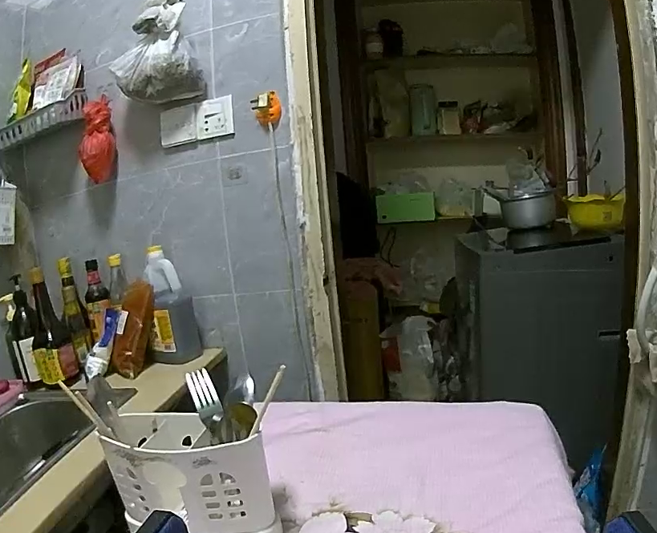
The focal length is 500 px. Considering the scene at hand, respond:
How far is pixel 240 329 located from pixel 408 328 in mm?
1035

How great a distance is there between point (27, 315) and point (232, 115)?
0.62 metres

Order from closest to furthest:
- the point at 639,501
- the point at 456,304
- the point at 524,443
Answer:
the point at 524,443 < the point at 639,501 < the point at 456,304

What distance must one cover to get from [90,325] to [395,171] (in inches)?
61.45

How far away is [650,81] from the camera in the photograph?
80.5 centimetres

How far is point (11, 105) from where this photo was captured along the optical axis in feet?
3.31

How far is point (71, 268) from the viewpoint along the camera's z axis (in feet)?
3.73

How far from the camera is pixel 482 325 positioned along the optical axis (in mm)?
1308

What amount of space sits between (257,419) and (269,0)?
0.88 m

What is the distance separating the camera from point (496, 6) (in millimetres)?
2009

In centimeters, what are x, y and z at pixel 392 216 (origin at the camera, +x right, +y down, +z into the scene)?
(26.9, -21.6, 210.3)

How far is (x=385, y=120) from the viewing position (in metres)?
2.18

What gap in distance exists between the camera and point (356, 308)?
191.2 cm

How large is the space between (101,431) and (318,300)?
2.055 feet

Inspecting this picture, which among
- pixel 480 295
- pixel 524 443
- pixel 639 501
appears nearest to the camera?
pixel 524 443

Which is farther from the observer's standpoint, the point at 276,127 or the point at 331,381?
the point at 331,381

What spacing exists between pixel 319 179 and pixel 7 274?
0.79 m

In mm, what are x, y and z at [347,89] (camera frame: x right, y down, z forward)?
(67, -806, 2131)

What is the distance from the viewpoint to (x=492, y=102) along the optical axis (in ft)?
6.92

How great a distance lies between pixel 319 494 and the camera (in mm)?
509

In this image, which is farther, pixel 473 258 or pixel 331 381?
pixel 473 258

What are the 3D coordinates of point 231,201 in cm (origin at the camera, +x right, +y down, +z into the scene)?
(-20.5, -14.1, 102.7)

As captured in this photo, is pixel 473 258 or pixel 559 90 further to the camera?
pixel 559 90
